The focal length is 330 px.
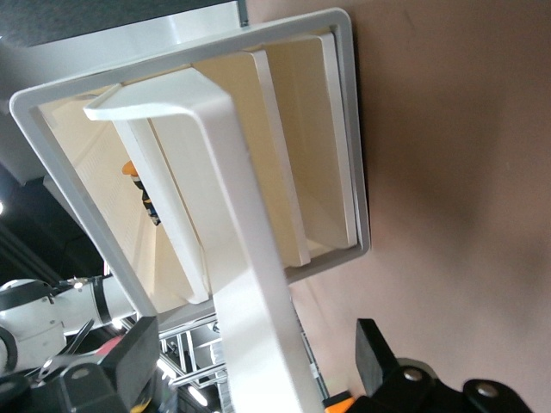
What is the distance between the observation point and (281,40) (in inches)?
11.26

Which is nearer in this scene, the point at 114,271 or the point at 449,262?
the point at 449,262

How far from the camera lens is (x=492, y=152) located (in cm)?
19.7

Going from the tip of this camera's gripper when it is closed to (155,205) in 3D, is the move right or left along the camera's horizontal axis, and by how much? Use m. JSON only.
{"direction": "left", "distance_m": 0.110}

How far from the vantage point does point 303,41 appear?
31.7cm

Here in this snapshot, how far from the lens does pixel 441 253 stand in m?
0.281

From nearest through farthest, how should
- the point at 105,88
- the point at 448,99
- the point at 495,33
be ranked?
1. the point at 495,33
2. the point at 448,99
3. the point at 105,88

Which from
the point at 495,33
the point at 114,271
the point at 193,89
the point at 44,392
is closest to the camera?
the point at 44,392

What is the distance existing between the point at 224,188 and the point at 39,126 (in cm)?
23.9

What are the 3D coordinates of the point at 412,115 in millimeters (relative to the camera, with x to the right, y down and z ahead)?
(106, -74, 261)

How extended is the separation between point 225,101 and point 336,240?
361 millimetres

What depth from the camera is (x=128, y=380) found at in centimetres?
12.2

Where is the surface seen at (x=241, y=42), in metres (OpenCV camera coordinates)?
(-0.031, -0.139, 0.276)

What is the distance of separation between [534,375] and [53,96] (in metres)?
0.401

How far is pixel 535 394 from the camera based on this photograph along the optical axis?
22.5 cm

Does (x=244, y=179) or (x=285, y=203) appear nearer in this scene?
(x=244, y=179)

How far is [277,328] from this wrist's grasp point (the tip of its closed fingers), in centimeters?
2.2

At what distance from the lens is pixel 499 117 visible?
18.5cm

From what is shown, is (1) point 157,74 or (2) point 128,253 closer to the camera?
(1) point 157,74

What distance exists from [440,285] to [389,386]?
22.9 centimetres

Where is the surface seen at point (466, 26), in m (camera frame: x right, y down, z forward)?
(0.107, -0.105, 0.188)

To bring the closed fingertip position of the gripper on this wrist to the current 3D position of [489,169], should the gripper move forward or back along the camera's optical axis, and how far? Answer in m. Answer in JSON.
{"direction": "forward", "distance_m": 0.040}

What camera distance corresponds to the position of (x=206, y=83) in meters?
0.150

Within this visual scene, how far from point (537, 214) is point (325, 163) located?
262 millimetres

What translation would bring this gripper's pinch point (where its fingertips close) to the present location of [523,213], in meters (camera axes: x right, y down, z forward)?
(0.151, -0.060, 0.026)

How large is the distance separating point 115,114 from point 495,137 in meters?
0.199

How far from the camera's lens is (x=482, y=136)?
0.660ft
